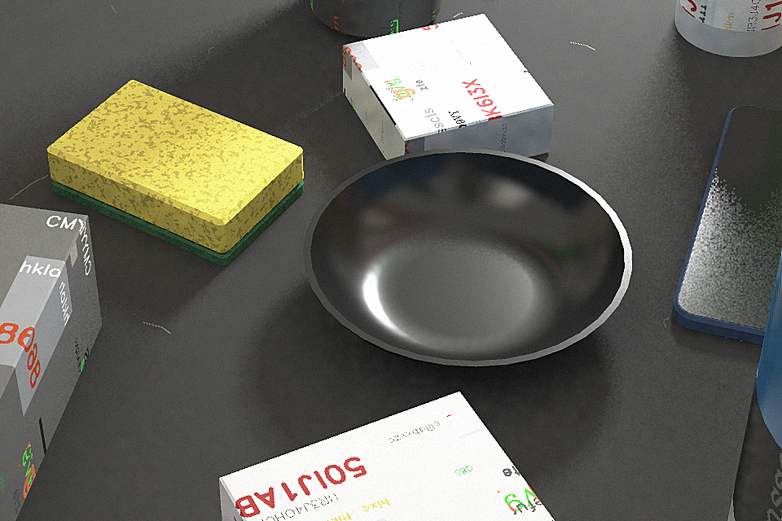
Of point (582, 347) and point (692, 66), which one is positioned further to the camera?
point (692, 66)

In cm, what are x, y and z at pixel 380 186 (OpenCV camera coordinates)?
(-0.5, -3.2, 80.1)

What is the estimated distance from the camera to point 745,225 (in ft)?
2.634

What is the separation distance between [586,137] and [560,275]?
10.2cm

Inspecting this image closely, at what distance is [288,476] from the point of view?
0.595 metres

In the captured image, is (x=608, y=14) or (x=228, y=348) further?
(x=608, y=14)

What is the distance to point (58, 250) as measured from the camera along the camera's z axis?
2.323 feet

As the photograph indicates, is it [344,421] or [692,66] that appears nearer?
[344,421]

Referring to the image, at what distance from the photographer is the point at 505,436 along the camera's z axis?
0.721 meters

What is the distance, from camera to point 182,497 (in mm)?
696

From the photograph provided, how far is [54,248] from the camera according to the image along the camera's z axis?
2.325ft

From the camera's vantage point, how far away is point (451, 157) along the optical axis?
2.655 feet

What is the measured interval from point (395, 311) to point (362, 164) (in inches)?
4.01

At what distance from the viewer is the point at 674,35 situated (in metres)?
0.922

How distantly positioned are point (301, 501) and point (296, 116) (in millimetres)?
317

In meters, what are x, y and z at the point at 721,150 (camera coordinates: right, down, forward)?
(0.148, -0.050, 0.841)

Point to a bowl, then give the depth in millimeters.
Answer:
[467,258], 791 millimeters

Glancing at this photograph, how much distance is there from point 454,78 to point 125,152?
15.2cm
